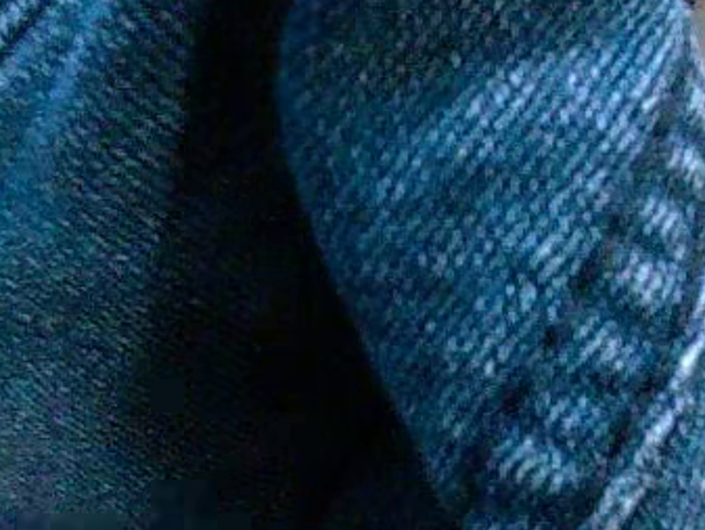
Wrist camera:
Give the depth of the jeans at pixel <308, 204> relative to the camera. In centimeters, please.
5.9

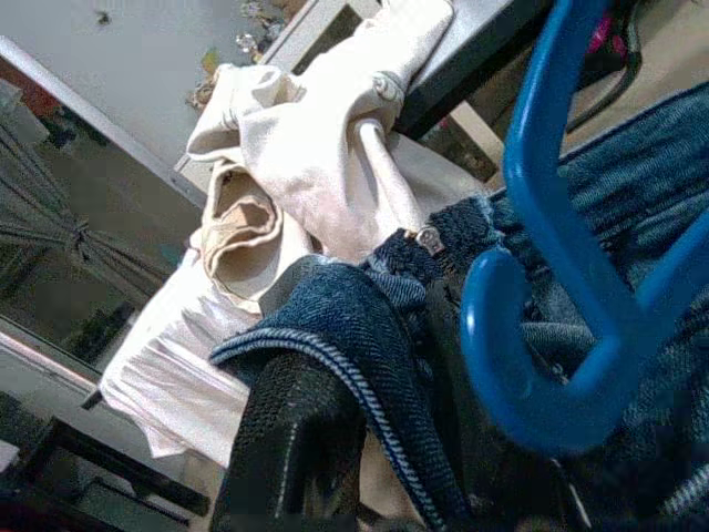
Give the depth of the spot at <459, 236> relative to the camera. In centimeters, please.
12.1

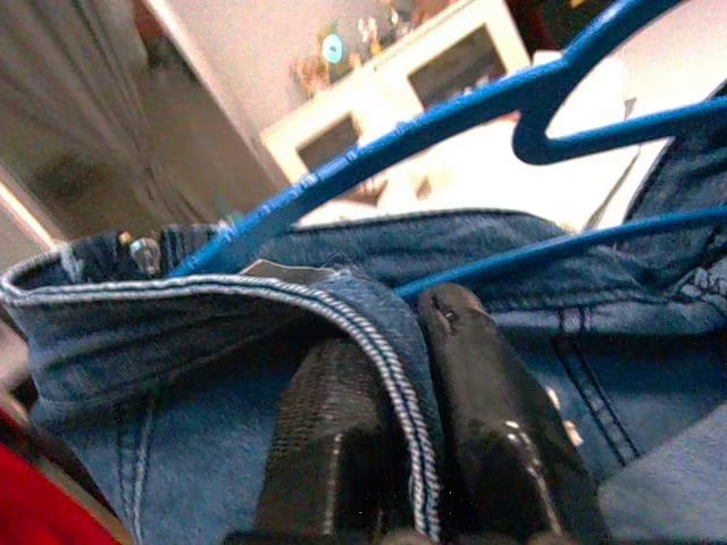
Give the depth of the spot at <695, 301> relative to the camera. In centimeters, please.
13.3

